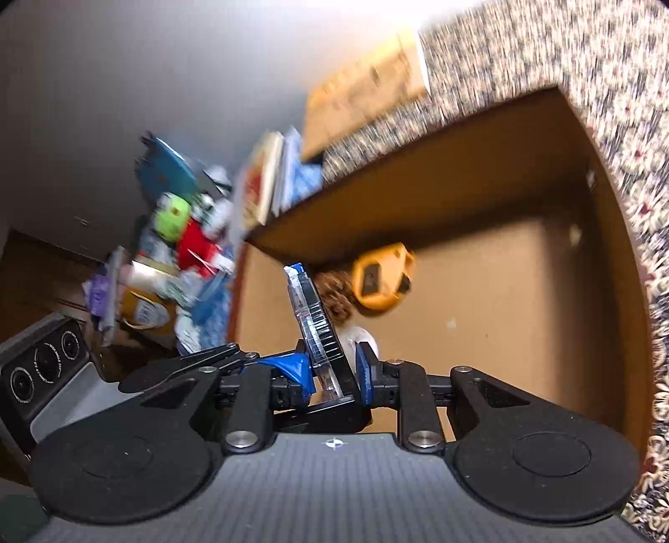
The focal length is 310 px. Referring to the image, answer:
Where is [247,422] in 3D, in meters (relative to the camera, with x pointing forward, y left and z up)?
(0.061, 0.020, -0.033)

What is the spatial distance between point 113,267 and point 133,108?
652 mm

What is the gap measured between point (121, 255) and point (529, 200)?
3.917ft

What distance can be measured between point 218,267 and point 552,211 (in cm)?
59.3

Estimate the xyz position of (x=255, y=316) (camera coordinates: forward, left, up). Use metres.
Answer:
(0.313, 0.083, -0.046)

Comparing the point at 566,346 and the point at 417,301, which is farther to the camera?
the point at 417,301

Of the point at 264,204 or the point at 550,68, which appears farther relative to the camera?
the point at 264,204

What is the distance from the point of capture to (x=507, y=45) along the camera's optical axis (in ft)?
0.837

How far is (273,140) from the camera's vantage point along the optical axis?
579 millimetres

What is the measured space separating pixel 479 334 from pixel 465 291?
0.038 meters

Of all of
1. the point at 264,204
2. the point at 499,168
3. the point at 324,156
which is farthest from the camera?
the point at 264,204

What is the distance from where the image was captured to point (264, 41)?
0.431 meters

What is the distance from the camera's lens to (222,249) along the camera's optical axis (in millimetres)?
674

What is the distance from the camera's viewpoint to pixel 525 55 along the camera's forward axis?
0.236m

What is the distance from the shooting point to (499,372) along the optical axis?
0.196 m

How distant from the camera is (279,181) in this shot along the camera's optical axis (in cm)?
56.1

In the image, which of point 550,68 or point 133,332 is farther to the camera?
point 133,332

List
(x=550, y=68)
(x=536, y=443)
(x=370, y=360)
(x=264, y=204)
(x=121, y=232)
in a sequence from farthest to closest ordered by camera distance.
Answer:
(x=121, y=232) → (x=264, y=204) → (x=550, y=68) → (x=370, y=360) → (x=536, y=443)

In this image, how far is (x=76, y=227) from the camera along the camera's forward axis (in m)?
1.286

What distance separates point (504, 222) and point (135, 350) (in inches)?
47.49

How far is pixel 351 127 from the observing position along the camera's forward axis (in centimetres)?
41.4

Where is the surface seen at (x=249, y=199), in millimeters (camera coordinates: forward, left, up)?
(589, 171, 144)

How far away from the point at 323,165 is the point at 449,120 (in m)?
0.314
